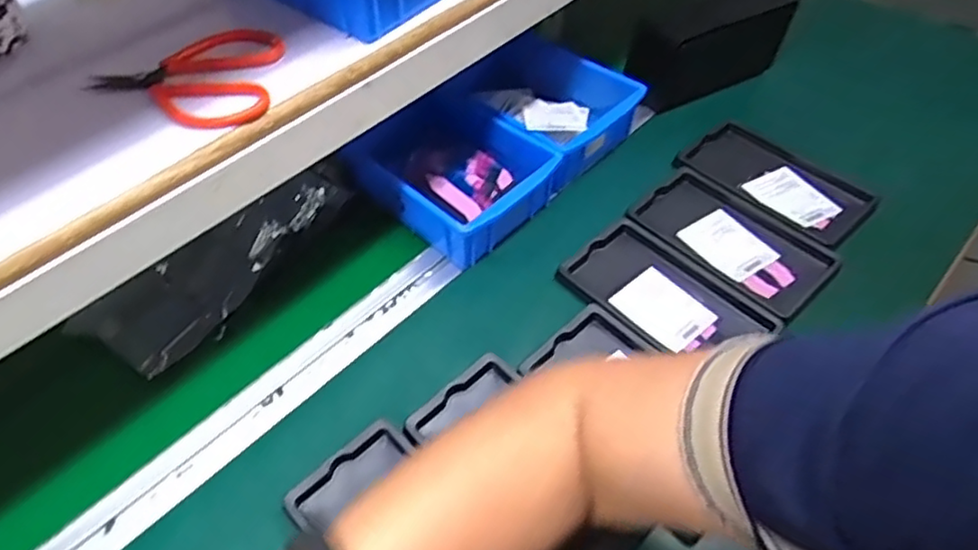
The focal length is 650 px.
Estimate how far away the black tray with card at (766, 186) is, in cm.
64.5
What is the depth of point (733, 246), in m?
0.589
